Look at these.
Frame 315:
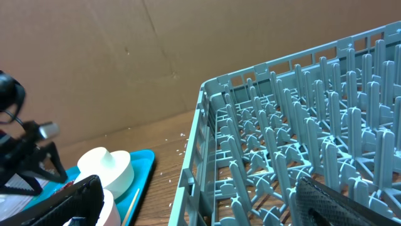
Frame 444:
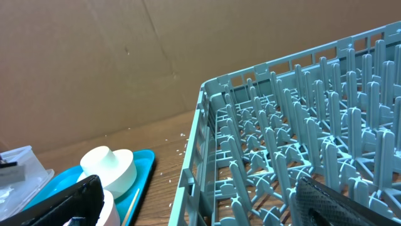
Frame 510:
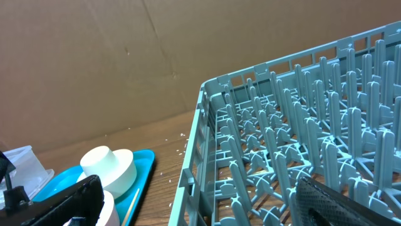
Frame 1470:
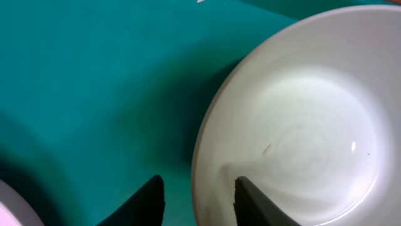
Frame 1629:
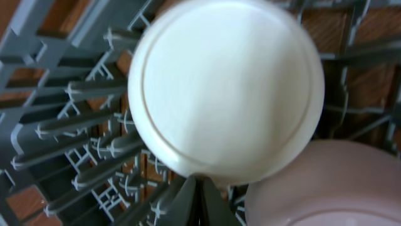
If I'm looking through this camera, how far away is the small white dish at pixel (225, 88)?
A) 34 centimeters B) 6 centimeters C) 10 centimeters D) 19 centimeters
C) 10 centimeters
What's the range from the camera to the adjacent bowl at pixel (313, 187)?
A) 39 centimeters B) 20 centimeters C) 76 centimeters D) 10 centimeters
D) 10 centimeters
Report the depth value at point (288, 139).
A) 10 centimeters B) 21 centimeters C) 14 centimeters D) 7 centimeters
A) 10 centimeters
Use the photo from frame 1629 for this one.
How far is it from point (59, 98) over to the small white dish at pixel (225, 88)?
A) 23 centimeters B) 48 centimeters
A) 23 centimeters
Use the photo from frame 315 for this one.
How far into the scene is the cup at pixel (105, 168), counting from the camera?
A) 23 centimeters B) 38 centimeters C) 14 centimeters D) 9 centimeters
B) 38 centimeters
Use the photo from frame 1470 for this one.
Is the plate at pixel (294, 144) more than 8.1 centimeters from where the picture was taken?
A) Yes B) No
A) Yes
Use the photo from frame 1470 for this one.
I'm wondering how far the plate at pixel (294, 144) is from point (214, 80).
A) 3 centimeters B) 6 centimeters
B) 6 centimeters
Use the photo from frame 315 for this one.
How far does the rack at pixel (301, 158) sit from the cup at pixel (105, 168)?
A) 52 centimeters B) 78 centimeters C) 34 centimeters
C) 34 centimeters
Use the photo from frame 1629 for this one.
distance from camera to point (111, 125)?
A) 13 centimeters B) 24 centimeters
B) 24 centimeters
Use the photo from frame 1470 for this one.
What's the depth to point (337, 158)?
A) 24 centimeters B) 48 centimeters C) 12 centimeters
C) 12 centimeters
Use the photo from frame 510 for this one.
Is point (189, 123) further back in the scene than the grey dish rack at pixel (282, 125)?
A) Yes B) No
A) Yes
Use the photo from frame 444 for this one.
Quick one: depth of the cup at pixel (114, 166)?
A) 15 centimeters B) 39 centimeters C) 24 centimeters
B) 39 centimeters
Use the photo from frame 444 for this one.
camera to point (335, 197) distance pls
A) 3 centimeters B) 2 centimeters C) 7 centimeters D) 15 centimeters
C) 7 centimeters
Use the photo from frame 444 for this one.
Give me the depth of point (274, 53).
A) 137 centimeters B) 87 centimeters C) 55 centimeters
C) 55 centimeters
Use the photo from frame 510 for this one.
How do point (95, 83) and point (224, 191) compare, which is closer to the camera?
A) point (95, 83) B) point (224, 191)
B) point (224, 191)
